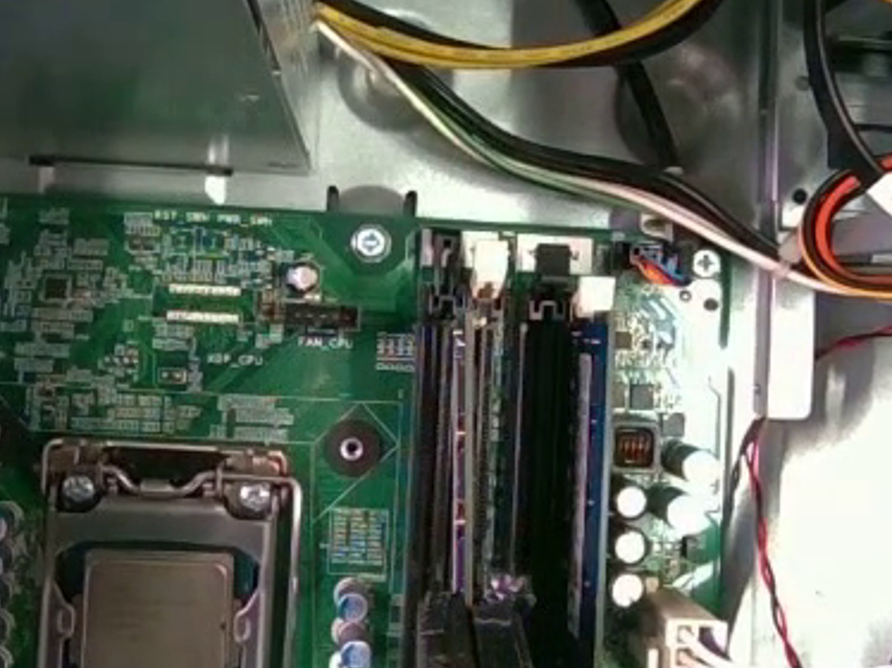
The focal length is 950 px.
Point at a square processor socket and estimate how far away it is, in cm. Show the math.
Position in the image: (158, 607)
Opposite edges: (81, 630), (229, 636)
Apparent size = √((229 - 81)² + (636 - 630)²) = 148 px
Physical size ≈ 3.0 cm
Distance from the camera = focal length · physical size / apparent size = 950 · 3.0 / 148 = 19.3 cm
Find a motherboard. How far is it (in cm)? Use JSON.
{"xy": [36, 478], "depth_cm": 19.5}
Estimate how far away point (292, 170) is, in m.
0.20
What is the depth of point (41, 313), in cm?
19.7
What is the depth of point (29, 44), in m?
0.11
